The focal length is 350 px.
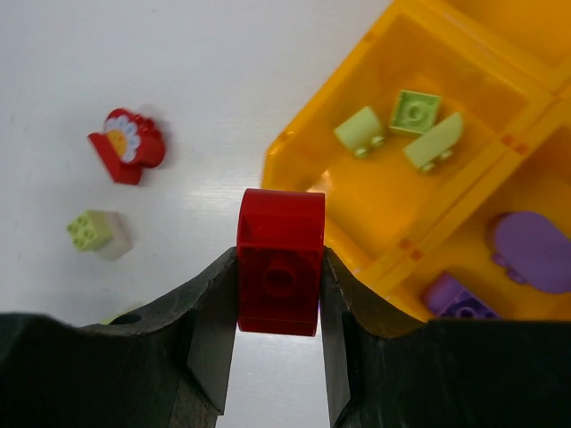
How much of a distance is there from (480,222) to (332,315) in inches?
9.11

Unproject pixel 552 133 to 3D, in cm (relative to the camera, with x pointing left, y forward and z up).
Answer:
(-15.9, 21.2, 4.8)

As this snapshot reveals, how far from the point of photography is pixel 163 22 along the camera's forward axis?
1.238 feet

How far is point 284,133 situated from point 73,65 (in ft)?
1.073

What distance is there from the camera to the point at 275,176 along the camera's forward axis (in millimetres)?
275

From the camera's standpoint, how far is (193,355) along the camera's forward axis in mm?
76

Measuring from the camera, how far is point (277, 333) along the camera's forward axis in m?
0.148

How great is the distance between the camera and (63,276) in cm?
40.9

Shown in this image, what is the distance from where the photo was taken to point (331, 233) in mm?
279

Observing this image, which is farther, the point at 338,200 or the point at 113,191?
the point at 113,191

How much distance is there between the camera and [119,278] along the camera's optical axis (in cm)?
38.4

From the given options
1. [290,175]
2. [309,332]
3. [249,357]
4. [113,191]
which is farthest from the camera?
[113,191]

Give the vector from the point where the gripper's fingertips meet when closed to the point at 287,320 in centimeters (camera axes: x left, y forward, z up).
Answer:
(-0.3, -0.5, -2.6)

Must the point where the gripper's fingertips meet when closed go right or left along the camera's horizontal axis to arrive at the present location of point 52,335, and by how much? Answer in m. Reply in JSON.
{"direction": "left", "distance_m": 0.021}

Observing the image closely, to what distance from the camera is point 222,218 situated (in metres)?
0.348

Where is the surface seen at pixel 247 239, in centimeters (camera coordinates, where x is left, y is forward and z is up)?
(1.7, 13.5, -1.0)

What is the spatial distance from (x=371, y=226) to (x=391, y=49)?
0.140 metres

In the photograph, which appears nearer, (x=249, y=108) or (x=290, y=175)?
(x=290, y=175)

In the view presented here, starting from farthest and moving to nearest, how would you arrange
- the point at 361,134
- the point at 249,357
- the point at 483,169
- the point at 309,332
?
the point at 249,357, the point at 361,134, the point at 483,169, the point at 309,332

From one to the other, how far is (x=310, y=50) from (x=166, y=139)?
0.175m

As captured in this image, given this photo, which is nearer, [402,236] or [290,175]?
[402,236]

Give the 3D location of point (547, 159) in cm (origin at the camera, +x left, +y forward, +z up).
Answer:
(-18.2, 24.7, 3.8)

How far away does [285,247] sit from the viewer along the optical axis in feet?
0.436

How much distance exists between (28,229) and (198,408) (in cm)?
46.2

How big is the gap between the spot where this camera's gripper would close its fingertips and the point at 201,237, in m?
0.224

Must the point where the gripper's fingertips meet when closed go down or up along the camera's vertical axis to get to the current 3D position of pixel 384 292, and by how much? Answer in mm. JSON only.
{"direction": "down", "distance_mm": 35}

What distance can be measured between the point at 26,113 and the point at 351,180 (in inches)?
16.48
